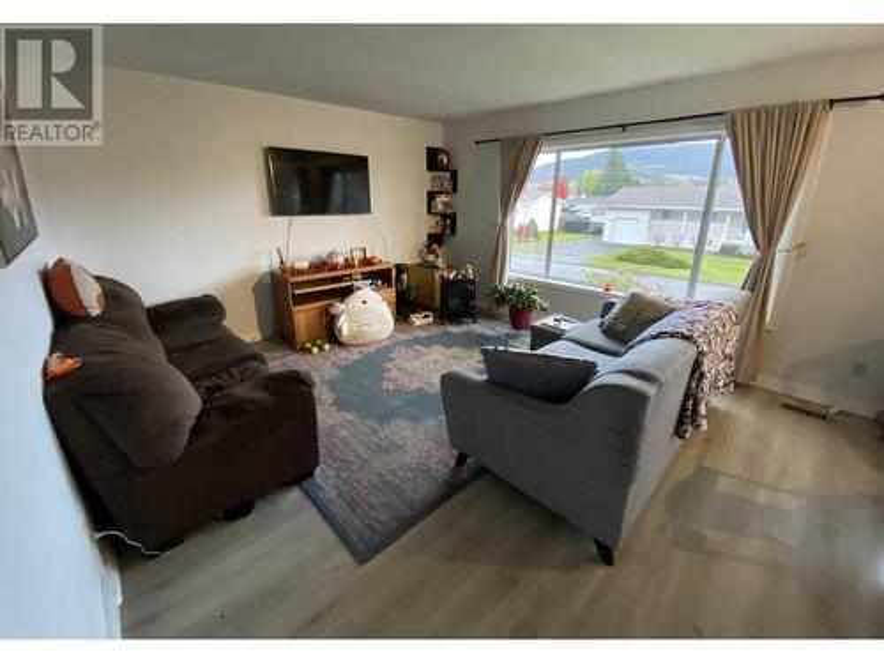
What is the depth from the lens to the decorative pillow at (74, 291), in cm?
181.5
